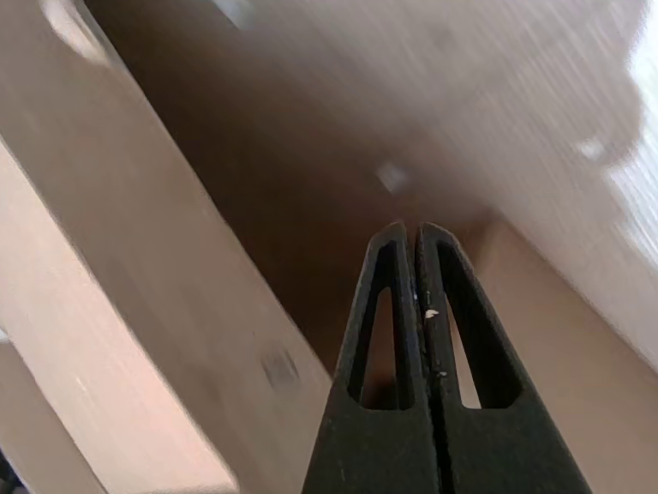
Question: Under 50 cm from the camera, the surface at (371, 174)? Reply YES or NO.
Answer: YES

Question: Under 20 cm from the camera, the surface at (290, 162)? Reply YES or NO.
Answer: NO

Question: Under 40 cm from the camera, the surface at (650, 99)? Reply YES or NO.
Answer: YES

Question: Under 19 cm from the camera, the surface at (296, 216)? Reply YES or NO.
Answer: NO

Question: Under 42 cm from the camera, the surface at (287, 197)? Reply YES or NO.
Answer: YES

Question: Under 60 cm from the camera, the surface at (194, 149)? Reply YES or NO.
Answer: YES

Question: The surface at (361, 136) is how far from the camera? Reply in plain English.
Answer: Along the camera's viewing axis, the surface at (361, 136) is 22.5 cm out.

